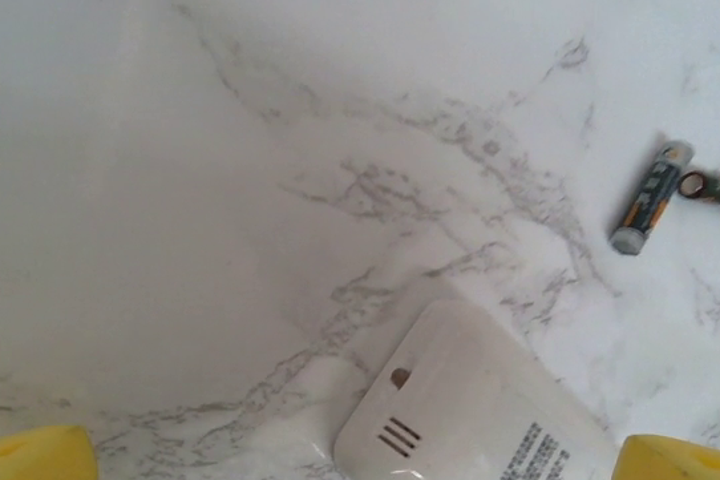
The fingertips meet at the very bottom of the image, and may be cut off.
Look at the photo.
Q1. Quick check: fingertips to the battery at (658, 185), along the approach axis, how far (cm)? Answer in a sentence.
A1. Moving straight along its axis, the tool tip reaches the level of the battery at (658, 185) after 9.8 cm.

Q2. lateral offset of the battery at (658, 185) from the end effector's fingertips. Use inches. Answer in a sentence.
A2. Lining my fingers up with the battery at (658, 185) takes a sideways move of 3.8 in to the right.

